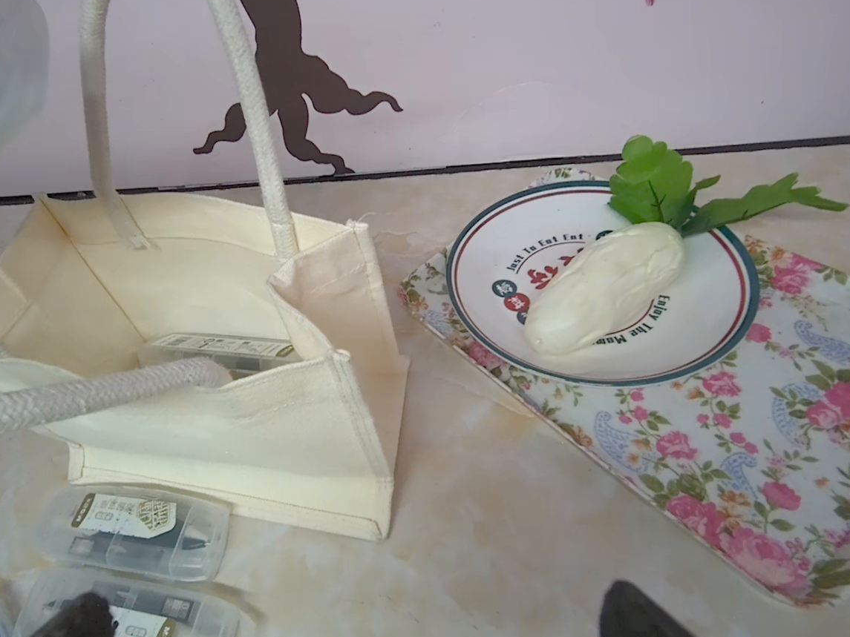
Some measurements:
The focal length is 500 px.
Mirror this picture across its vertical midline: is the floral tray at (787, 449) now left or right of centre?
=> left
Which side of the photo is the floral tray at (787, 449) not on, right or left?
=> left
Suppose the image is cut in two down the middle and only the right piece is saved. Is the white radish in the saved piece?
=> yes
